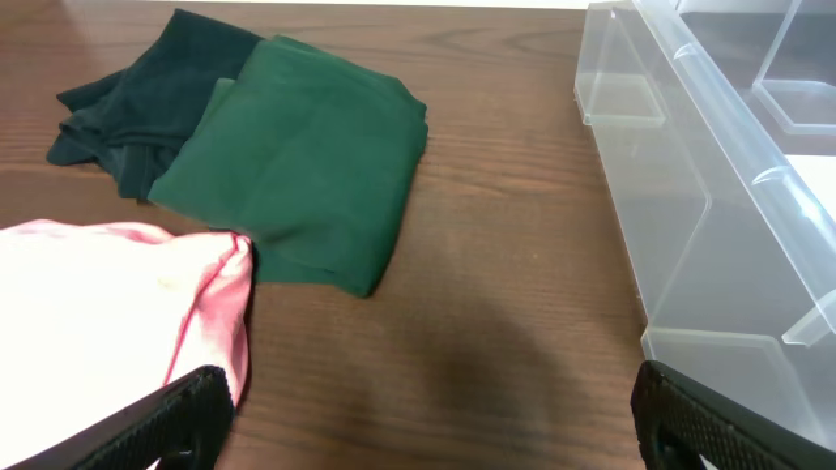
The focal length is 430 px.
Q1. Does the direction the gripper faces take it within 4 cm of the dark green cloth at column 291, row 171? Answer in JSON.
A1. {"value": false}

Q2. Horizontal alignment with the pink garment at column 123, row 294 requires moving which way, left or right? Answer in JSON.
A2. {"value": "left"}

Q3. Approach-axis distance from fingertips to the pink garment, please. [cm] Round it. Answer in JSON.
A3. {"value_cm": 10}

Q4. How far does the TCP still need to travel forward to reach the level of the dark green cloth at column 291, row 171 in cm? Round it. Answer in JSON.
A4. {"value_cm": 16}

